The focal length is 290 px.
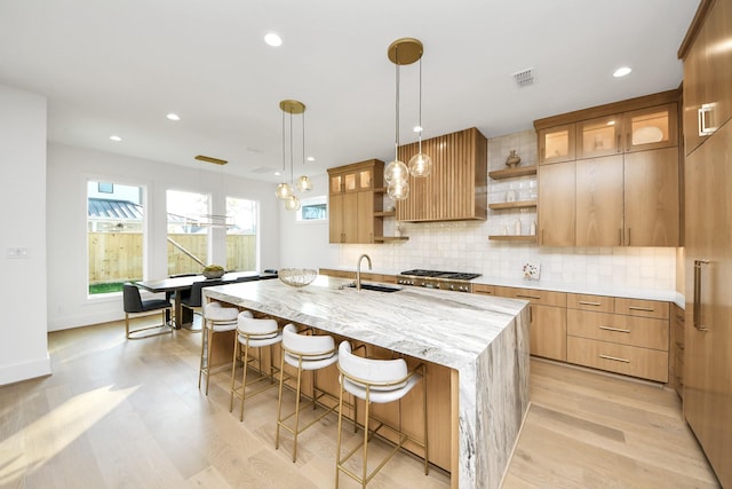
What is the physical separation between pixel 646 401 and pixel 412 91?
337cm

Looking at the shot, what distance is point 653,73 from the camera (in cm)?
239

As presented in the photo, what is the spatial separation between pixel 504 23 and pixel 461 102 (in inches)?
41.5

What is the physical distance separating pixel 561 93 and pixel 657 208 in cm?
144

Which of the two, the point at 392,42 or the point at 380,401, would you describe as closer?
the point at 380,401

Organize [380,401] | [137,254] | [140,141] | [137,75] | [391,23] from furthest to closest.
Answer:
1. [137,254]
2. [140,141]
3. [137,75]
4. [391,23]
5. [380,401]

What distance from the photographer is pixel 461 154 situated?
3664 millimetres

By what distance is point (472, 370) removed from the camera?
3.91ft

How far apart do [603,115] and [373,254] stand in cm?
362

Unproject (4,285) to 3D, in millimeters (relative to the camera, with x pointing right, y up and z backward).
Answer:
(-3393, -386, -2695)

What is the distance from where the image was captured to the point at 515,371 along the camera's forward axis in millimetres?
1840

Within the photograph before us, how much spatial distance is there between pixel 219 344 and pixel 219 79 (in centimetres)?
258

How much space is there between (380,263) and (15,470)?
432cm

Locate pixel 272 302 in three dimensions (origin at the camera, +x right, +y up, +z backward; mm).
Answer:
(-686, -430, -2117)

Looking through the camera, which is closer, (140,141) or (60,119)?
(60,119)

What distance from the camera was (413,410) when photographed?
1.78 metres

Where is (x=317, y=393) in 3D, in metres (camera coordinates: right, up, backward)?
(-0.40, -1.21, -2.35)

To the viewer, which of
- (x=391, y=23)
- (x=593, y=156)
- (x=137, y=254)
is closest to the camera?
(x=391, y=23)

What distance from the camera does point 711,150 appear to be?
5.27ft

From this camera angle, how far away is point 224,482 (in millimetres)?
1608

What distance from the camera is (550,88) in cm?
263

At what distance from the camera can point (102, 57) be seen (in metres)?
2.23

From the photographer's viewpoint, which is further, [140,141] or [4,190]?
[140,141]
